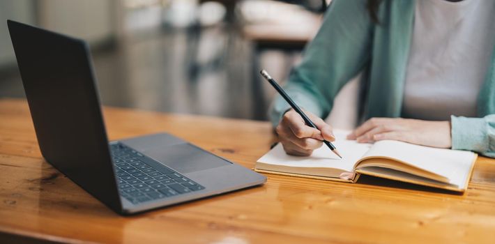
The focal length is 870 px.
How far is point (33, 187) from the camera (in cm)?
112.2
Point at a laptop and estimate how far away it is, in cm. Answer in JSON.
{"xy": [90, 146], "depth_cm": 100.4}
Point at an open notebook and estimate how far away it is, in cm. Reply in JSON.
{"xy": [376, 163], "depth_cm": 112.7}
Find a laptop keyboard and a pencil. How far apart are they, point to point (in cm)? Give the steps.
Laptop keyboard: pixel (146, 177), depth ≈ 111.4 cm
Pencil: pixel (296, 109), depth ≈ 121.9 cm
Difference across the image ≈ 21.7 cm
Depth difference = 121.9 − 111.4 = 10.5 cm
Distance = √(difference across the image² + depth difference²) = √(21.7² + 10.5²) = 24.1 cm
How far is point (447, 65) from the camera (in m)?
1.42
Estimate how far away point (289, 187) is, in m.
1.13
